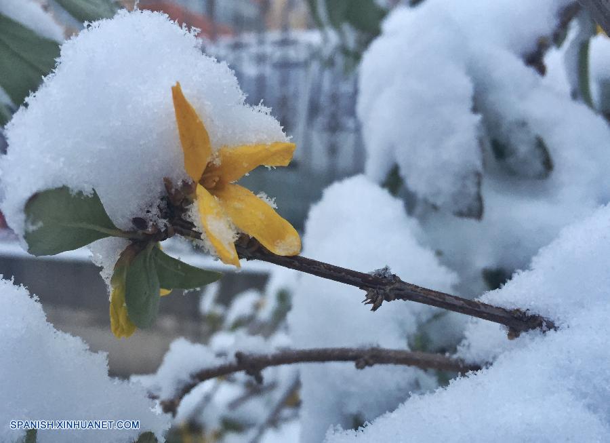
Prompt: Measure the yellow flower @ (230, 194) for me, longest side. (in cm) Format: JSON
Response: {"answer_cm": 3.5}

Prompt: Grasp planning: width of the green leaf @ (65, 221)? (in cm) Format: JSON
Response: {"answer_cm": 1.1}

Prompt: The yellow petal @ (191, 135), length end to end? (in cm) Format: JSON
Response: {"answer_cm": 1.7}

